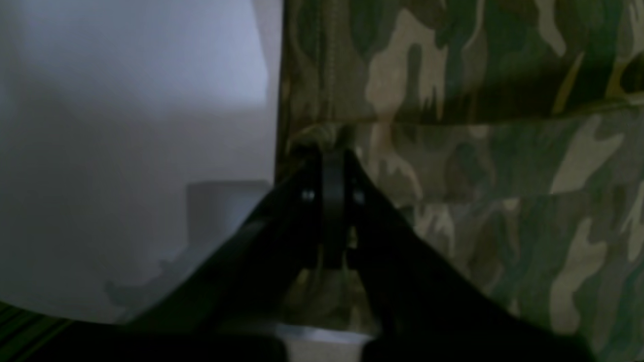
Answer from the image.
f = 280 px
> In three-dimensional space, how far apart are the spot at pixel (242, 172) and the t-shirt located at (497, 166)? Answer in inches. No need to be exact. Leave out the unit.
5
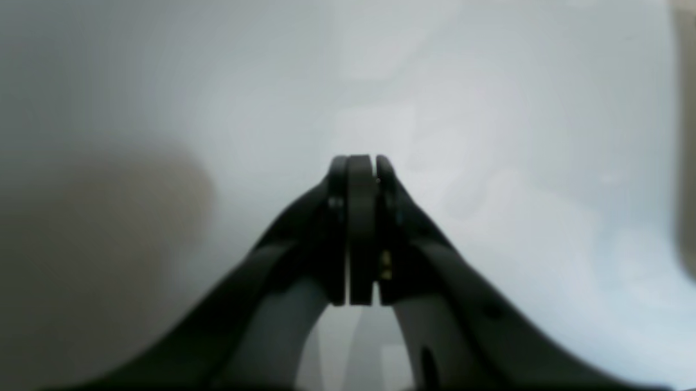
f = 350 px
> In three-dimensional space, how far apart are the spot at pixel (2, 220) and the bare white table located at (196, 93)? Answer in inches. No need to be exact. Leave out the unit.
5
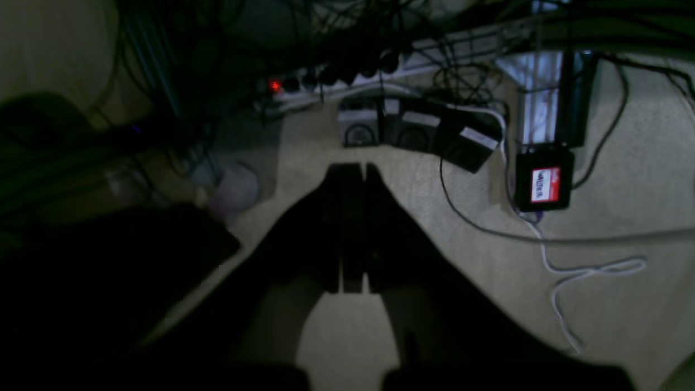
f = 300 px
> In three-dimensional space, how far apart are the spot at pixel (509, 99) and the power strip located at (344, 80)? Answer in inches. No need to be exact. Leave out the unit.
14
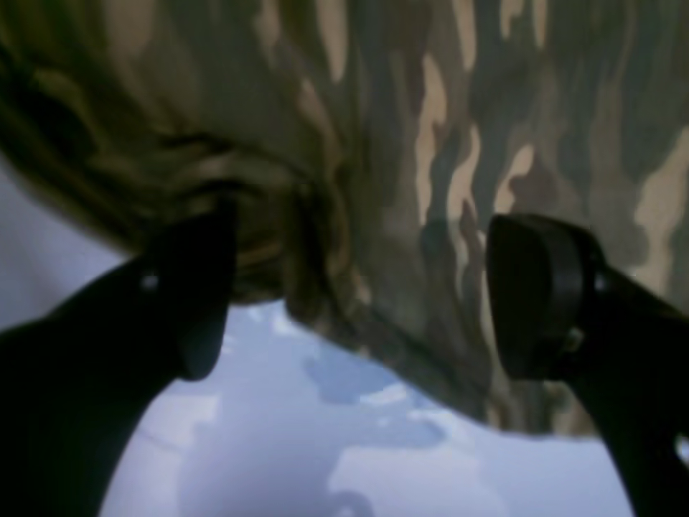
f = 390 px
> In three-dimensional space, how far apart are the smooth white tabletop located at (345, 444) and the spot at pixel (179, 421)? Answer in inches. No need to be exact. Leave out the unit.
4
